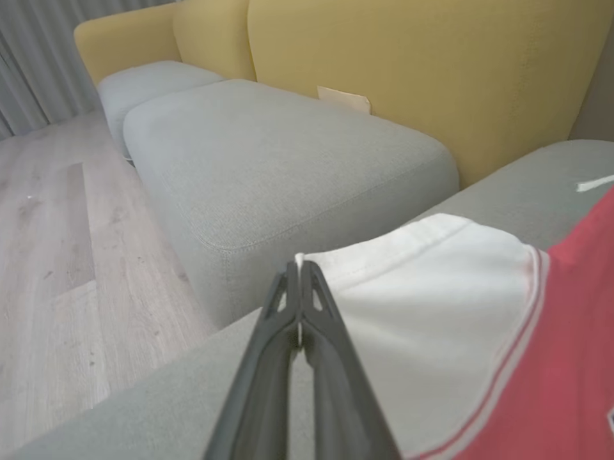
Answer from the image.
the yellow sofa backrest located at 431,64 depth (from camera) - 67 cm
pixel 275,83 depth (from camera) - 126 cm
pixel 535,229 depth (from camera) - 35 cm
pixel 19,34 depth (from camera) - 238 cm
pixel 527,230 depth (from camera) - 35 cm
